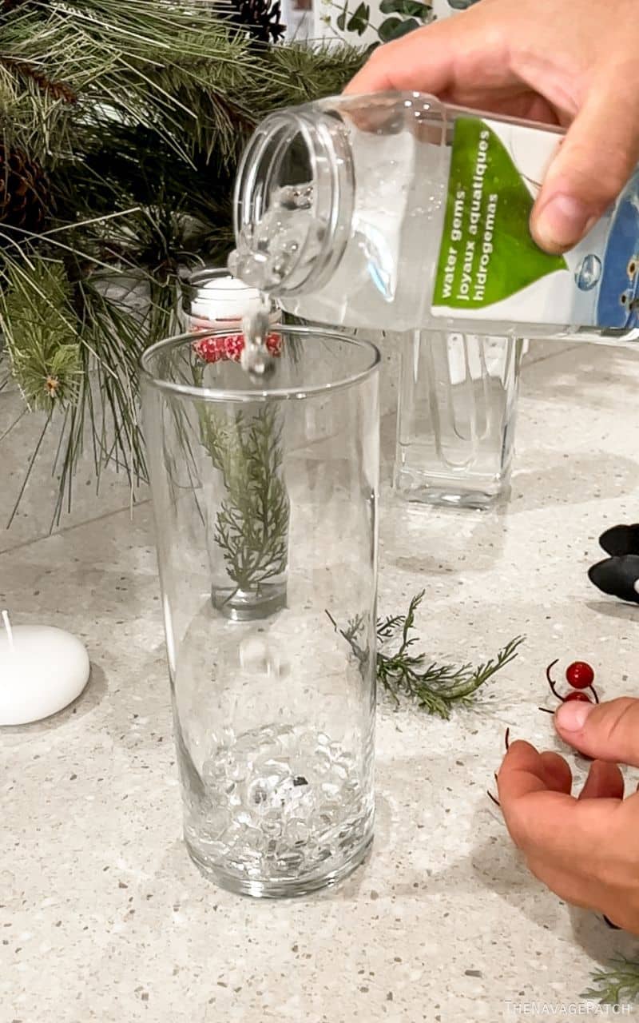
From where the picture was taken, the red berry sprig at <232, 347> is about 74 cm away.
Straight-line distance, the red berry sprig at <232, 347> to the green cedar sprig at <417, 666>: 23 cm.
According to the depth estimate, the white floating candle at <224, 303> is 86 cm from the camera.
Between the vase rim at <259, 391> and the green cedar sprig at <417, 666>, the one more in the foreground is the vase rim.
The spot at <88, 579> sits 99 cm from the camera.
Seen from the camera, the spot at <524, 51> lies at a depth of 74 cm.
